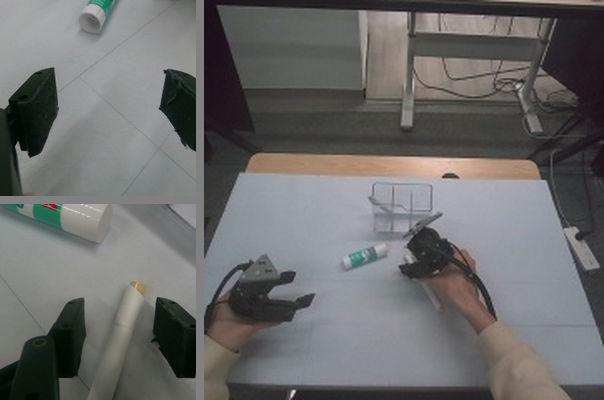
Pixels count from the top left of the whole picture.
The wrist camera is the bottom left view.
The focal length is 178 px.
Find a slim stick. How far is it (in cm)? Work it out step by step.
Position in the image: (123, 335)
Endpoints: (109, 339), (128, 346)
Span in the image = sqrt((128 - 109)**2 + (346 - 339)**2) = 20 px
Real span ~ 1.1 cm
Distance from the camera = focal length * real span / span in the image = 178 * 1.1 / 20 = 9.8 cm
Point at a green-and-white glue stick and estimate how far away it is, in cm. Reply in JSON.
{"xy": [66, 216], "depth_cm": 10.8}
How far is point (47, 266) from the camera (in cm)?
12.2
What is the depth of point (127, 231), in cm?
12.8
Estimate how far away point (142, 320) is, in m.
0.11
